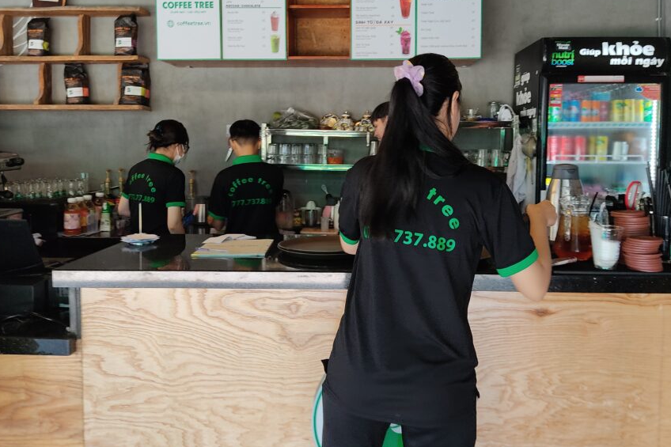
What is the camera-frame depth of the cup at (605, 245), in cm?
168.0
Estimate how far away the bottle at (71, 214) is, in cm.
322.0
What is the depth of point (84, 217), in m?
3.257
